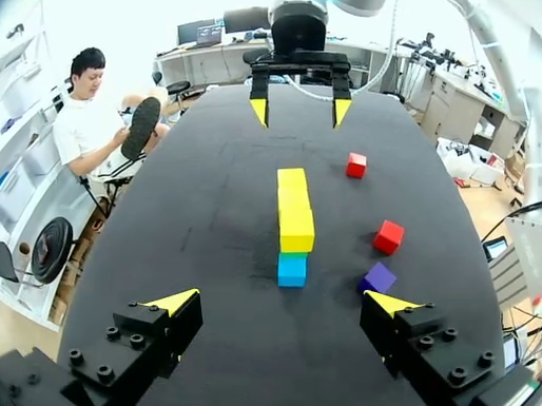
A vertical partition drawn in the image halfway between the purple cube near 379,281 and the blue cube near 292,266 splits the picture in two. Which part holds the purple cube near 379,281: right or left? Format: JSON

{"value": "right"}

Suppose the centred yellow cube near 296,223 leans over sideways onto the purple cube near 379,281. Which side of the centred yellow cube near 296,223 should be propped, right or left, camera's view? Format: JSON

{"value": "right"}

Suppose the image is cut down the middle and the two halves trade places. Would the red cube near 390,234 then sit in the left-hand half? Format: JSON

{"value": "yes"}

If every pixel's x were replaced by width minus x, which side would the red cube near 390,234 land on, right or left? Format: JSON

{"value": "left"}

